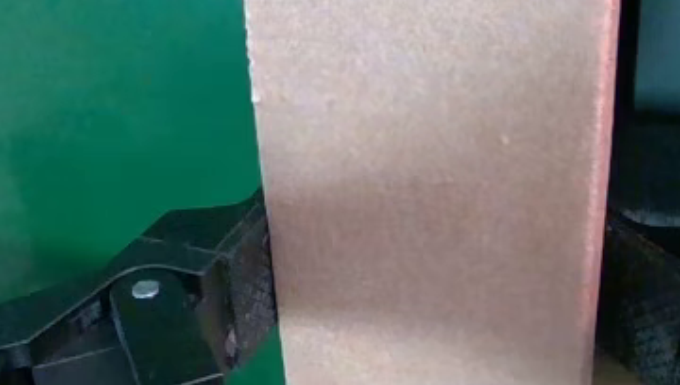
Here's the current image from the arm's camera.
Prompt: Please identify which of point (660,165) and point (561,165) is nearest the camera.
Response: point (561,165)

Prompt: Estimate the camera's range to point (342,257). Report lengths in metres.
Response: 0.143

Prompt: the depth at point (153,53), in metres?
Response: 1.339

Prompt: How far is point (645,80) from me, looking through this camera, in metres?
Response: 0.405

